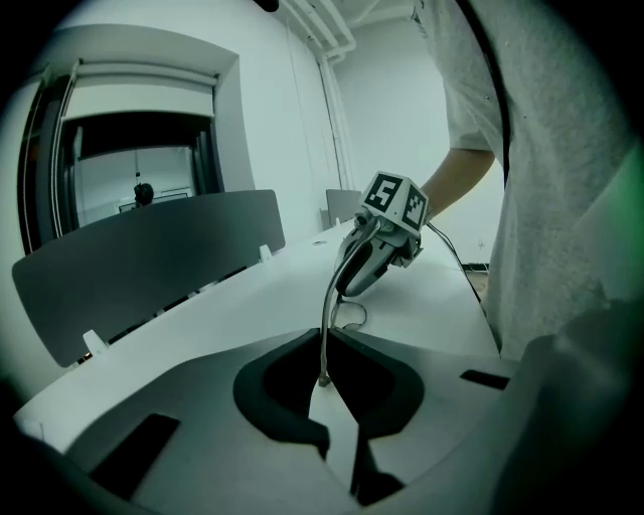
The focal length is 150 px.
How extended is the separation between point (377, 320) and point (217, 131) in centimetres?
103.1

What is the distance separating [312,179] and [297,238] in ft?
1.555

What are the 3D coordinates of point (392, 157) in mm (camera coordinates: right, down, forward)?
(755, -1074, 1396)

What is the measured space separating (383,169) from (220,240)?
1723mm

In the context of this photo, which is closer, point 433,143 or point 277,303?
point 277,303

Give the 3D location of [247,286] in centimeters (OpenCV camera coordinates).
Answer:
(-20.0, 7.9, 37.1)

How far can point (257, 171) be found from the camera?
1.885ft

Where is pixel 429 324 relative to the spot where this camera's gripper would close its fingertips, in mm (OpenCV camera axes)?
(140, 43, 68)

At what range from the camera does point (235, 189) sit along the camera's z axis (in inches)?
24.79

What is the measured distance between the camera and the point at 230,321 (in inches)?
9.63

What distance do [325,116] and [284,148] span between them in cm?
95.0

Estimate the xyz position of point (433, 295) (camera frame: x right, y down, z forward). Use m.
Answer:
(0.194, 0.069, 0.231)

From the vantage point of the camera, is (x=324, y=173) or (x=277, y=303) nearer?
(x=277, y=303)

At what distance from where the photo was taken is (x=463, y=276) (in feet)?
0.849

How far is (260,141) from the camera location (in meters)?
0.571

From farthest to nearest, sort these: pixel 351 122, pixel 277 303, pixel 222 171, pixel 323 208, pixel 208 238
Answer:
1. pixel 351 122
2. pixel 323 208
3. pixel 222 171
4. pixel 208 238
5. pixel 277 303

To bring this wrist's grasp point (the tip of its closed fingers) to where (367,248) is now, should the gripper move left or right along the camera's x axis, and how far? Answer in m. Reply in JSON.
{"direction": "right", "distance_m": 0.063}

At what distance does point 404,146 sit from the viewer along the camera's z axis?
1.301 m

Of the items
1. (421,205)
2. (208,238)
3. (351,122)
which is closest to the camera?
(421,205)

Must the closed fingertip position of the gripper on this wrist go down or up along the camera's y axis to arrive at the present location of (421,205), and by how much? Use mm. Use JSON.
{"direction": "up", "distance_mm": 123}

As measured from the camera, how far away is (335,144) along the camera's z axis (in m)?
1.359

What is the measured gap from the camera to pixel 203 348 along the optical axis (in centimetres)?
18.2

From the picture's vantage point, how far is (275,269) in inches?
18.15

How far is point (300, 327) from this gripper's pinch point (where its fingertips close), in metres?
0.128

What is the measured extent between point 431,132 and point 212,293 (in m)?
2.138

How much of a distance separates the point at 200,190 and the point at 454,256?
112.9 centimetres
